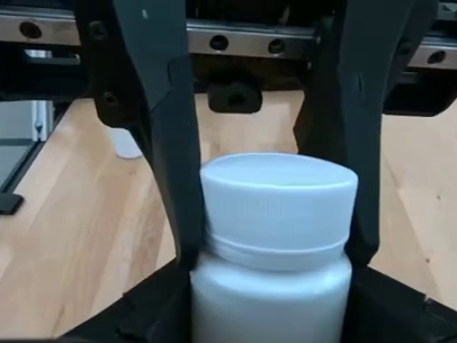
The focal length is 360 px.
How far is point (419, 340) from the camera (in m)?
0.061
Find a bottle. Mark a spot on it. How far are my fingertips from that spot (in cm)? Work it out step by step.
Where the fingertips would meet: at (259, 266), depth ≈ 10.9 cm
Bottle: at (271, 273), depth ≈ 7.3 cm
Ahead = object depth − fingertip depth = 7.3 − 10.9 = -3.6 cm
Right of the fingertips ≈ -0.1 cm
Down from the fingertips ≈ -0.5 cm
Total distance = √(ahead² + right² + down²) = √((-3.6)² + (-0.1)² + (-0.5)²) = 3.6 cm
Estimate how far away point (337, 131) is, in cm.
8.7
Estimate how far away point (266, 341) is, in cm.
7.5
